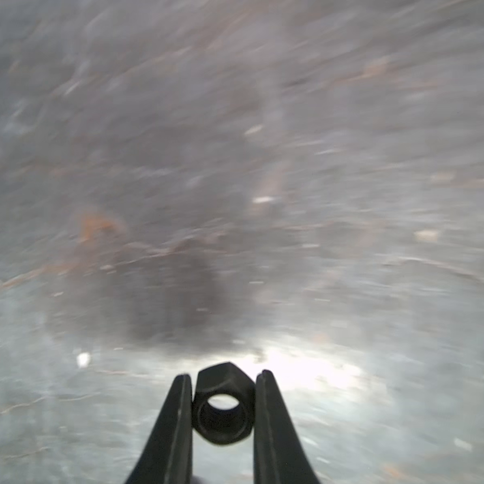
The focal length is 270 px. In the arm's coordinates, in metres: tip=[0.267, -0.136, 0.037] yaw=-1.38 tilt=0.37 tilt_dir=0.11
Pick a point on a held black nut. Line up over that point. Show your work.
Held black nut: at (223, 436)
Where the gripper would land: (217, 345)
Error right in the image ≈ 0.001 m
Error up in the image ≈ -0.009 m
Image right, in the arm's axes = (cos(yaw), sin(yaw)) = (cos(-1.38), sin(-1.38)) = (0.190, -0.982)
Image up, in the arm's axes = (-sin(yaw), cos(yaw)) = (0.982, 0.190)
Move = error right × image right + error up × image up = 0.001 × (0.190, -0.982) + (-0.009) × (0.982, 0.190) = (-0.009, -0.003) m
New position = tip + move = (0.267, -0.136) + (-0.009, -0.003) = (0.258, -0.139) m
Distance to move = √((-0.009)² + (-0.003)²) = 0.009 m
Lined up before moving (within 0.02 m)? 0.009 < 0.02, so yes
